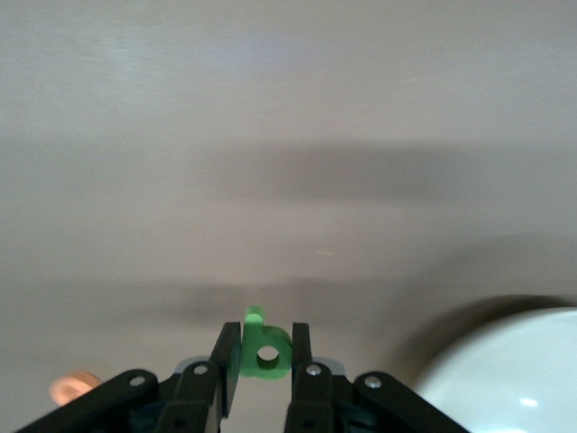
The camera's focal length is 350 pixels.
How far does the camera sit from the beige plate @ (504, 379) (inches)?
The camera is 9.0 in from the beige plate @ (504, 379).
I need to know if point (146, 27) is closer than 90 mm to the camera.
nope
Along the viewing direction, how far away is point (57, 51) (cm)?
17.5 cm or so.
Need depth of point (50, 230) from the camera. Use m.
Depth: 0.199 m.
